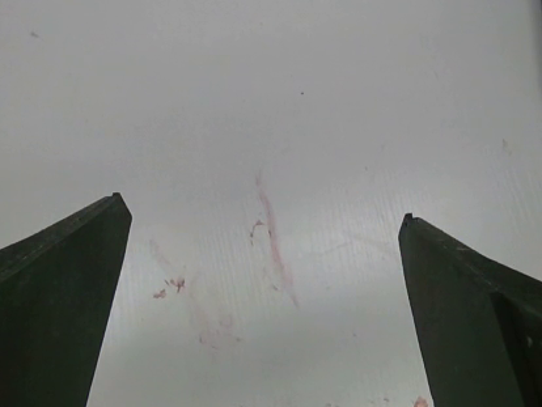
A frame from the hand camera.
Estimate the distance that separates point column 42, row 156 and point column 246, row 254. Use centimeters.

roughly 17.5 cm

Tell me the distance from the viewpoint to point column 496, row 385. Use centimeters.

roughly 9.0 cm

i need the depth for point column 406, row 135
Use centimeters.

roughly 45.8 cm

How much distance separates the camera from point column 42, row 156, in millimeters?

roughly 394 mm

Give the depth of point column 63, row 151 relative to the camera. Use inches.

roughly 15.6 in

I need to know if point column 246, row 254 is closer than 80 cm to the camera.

yep

